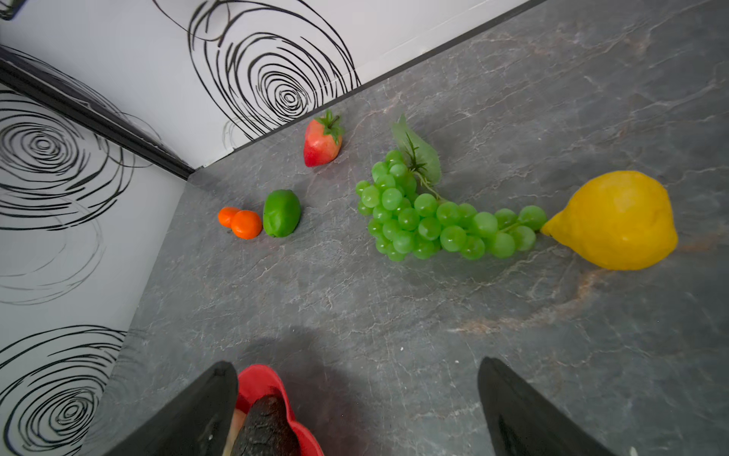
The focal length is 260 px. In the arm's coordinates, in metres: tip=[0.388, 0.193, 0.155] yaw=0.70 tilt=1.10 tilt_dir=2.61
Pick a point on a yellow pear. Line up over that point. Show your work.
Yellow pear: at (615, 221)
Going straight down, the gripper lands at: (453, 378)
Error right in the image: about 0.117 m
Error up in the image: about 0.070 m
Image right, in the arm's axes = (cos(yaw), sin(yaw)) = (cos(0.70), sin(0.70)) = (0.765, 0.644)
Image up, in the arm's axes = (-sin(yaw), cos(yaw)) = (-0.644, 0.765)
Move = error right * image right + error up * image up = 0.117 * (0.765, 0.644) + 0.070 * (-0.644, 0.765) = (0.044, 0.129) m
New position = tip + move = (0.388, 0.193) + (0.044, 0.129) = (0.432, 0.322) m
Length of the move = sqrt(0.044^2 + 0.129^2) = 0.136 m
Already lined up (within 0.02 m)? 0.136 >= 0.02, so no
